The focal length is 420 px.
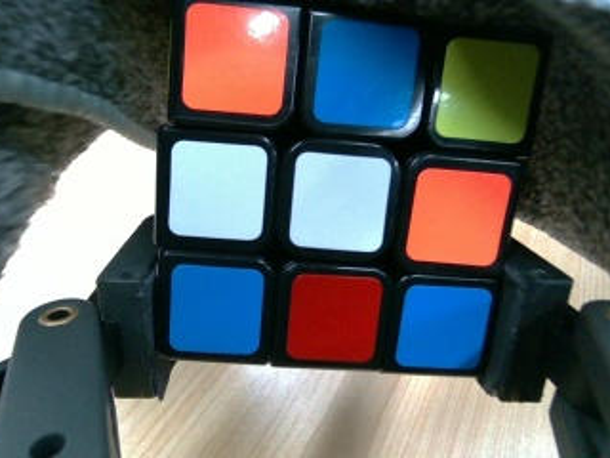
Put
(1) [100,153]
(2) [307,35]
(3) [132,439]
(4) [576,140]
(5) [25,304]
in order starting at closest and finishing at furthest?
(2) [307,35] < (4) [576,140] < (3) [132,439] < (5) [25,304] < (1) [100,153]

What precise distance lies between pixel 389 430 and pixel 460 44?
0.148 meters

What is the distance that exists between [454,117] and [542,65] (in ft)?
0.054

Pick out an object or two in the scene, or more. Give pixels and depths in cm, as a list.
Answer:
- puzzle cube (336, 186): 7.4 cm

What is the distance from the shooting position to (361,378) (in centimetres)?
18.4

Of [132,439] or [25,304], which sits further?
[25,304]

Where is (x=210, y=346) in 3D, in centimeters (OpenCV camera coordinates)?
(-1.9, 2.3, 8.0)

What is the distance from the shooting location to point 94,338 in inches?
2.44

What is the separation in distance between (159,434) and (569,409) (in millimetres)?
139

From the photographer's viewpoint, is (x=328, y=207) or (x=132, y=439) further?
(x=132, y=439)

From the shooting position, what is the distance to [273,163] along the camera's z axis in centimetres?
7.3

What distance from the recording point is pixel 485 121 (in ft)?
0.245

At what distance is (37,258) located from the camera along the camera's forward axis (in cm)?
21.2

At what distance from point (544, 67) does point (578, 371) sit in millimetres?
51

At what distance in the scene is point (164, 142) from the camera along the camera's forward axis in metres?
0.071

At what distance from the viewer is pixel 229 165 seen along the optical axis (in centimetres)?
7.2

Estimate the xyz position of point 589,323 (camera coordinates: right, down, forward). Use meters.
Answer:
(0.045, 0.015, 0.070)

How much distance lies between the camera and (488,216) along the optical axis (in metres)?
0.078
